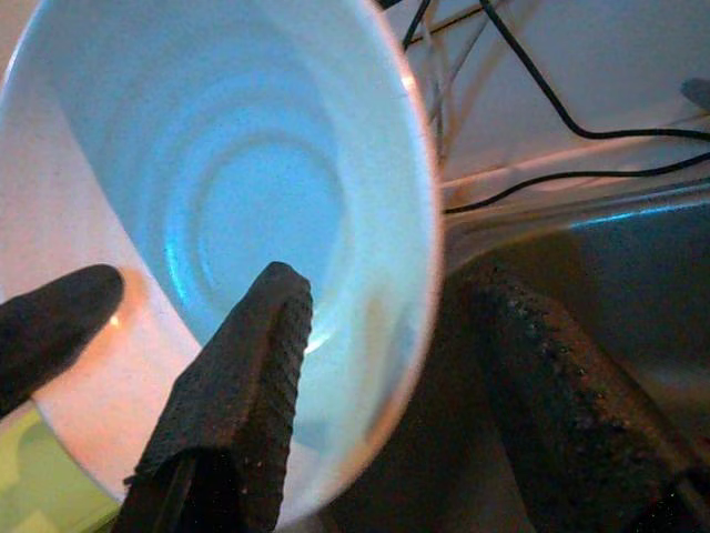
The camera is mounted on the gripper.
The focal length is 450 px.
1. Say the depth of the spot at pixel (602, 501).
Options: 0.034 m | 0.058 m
0.058 m
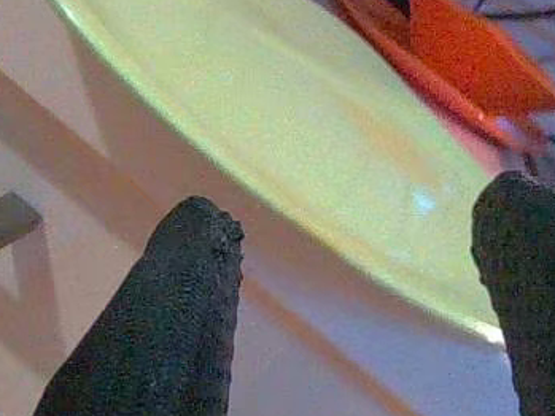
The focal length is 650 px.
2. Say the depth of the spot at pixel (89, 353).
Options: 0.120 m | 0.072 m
0.072 m
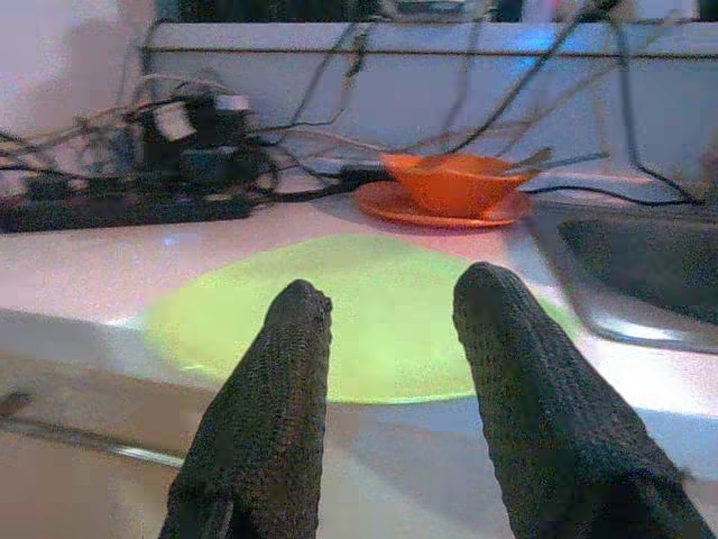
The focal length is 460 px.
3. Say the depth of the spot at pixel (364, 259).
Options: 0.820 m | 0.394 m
0.394 m
